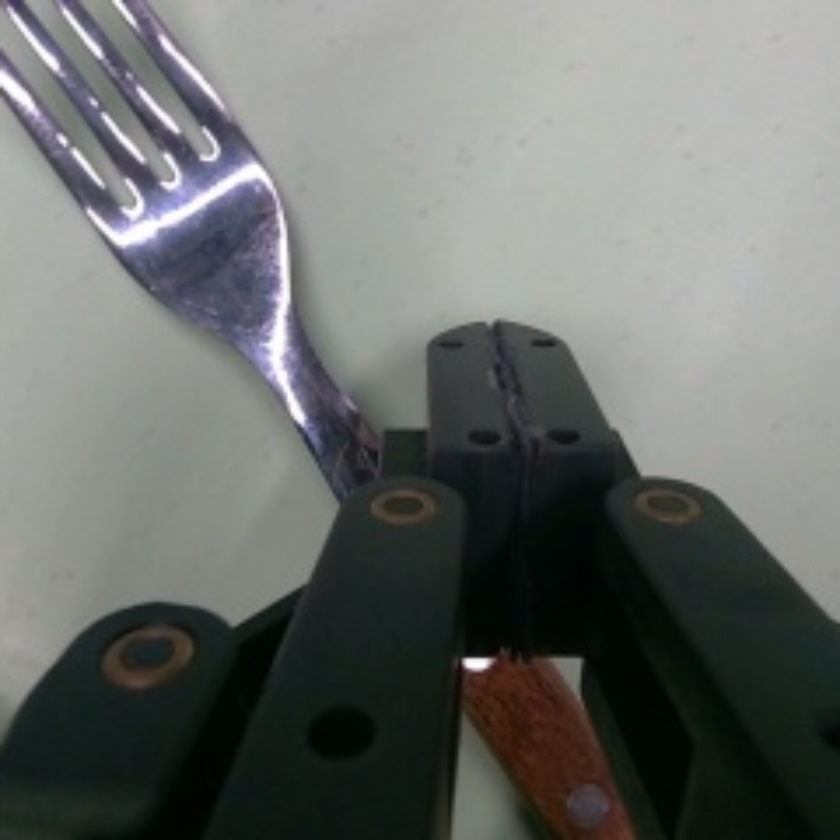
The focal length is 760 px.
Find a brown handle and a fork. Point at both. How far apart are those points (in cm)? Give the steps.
Brown handle: at (523, 708), depth: about 9.8 cm
Fork: at (183, 211), depth: about 10.7 cm
Offset in the image plane: about 8.2 cm
Depth offset = 10.7 - 9.8 = 0.9 cm
Distance = sqrt(offset in the image plane^2 + depth offset^2) = sqrt(8.2^2 + 0.9^2) = 8.2 cm
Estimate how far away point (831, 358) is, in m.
0.113
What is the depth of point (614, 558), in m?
0.072
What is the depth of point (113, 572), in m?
0.108
